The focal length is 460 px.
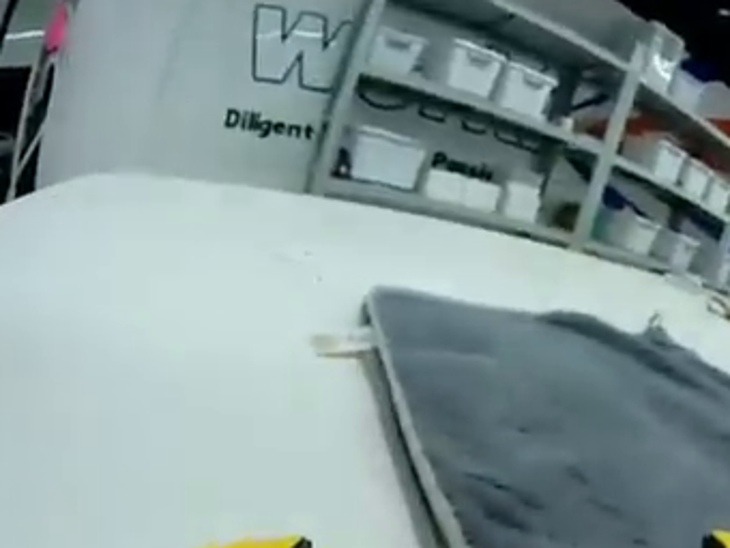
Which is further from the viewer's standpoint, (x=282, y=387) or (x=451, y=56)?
(x=451, y=56)

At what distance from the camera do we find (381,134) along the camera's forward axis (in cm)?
224.6

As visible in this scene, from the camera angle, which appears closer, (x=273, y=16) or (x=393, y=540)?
(x=393, y=540)

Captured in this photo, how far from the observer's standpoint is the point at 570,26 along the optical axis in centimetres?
251.4

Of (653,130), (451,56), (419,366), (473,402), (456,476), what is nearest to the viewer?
(456,476)

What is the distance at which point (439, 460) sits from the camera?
0.171 m

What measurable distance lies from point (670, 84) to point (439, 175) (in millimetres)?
1632

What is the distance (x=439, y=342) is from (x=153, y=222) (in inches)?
16.10

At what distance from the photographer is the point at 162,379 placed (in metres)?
0.212

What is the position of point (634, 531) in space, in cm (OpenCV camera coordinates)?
(9.7, 9.7, 12.8)

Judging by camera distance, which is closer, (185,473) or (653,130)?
(185,473)

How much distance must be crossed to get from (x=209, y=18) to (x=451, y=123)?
1609 mm

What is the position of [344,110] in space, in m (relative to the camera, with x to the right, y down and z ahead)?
(-0.129, -0.748, 2.022)

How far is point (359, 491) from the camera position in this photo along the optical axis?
16.4 cm

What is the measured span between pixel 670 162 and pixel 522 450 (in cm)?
305.9

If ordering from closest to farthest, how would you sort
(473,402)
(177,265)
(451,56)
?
1. (473,402)
2. (177,265)
3. (451,56)

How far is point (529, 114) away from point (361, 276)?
2.002 metres

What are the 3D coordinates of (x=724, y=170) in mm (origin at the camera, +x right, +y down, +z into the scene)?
(2936, -1030, 2926)

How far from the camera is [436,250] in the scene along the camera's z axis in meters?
0.679

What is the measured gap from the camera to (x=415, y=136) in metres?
2.613

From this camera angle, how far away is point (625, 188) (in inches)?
111.48

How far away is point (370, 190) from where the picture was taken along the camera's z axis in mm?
2278

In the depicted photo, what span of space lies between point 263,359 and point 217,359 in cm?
2.7
